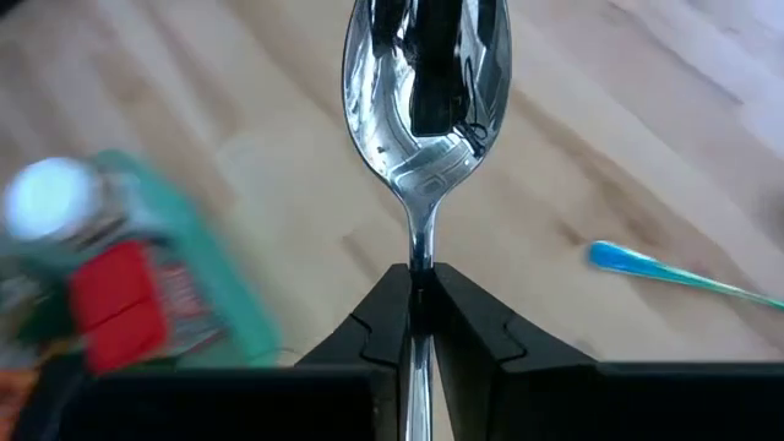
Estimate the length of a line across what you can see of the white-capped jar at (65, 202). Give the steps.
True size ≈ 4.8 cm
Edge pixels: (60, 243), (71, 158)
Size in pixels = √((71 − 60)² + (243 − 158)²) = 86 px
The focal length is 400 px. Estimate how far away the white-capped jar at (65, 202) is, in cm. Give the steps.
Depth = focal length × true size ÷ size in pixels = 400 × 4.8 ÷ 86 = 22.3 cm
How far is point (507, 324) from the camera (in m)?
0.071
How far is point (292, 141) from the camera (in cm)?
32.3
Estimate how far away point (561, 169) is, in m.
0.293
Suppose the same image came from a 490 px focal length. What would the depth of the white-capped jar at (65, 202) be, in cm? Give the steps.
Depth = focal length × true size ÷ size in pixels = 490 × 4.8 ÷ 86 = 27.3 cm
